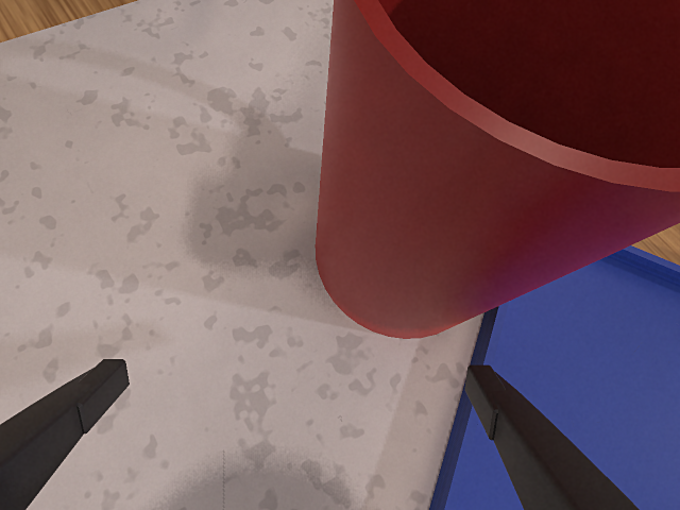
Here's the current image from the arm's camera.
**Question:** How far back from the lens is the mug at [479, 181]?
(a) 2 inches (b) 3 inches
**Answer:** (a) 2 inches

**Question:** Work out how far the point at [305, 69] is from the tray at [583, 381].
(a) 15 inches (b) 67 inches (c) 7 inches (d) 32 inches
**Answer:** (c) 7 inches

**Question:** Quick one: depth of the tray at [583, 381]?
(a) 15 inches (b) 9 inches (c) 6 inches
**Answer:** (c) 6 inches

